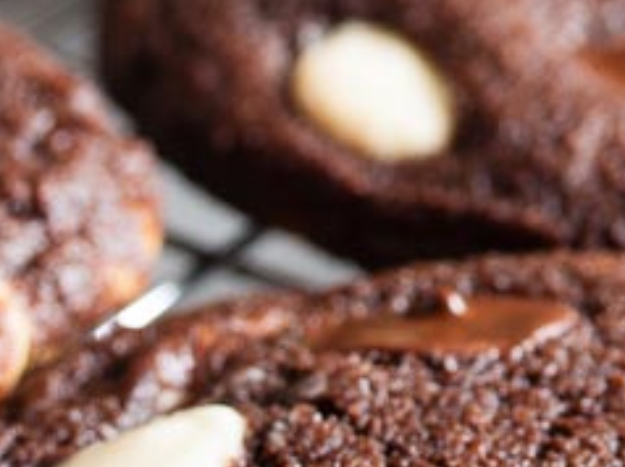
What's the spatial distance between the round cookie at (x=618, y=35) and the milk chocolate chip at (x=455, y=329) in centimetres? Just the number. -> 3.9
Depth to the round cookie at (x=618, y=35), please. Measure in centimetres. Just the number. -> 33.8
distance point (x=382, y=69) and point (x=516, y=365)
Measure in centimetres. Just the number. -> 3.7
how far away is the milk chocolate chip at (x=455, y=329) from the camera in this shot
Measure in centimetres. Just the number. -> 30.7
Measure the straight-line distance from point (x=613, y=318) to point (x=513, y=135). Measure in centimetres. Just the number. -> 2.4
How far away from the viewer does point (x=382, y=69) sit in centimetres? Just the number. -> 33.4
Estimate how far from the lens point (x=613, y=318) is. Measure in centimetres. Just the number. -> 30.9
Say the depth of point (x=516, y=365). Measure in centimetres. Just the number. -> 30.4
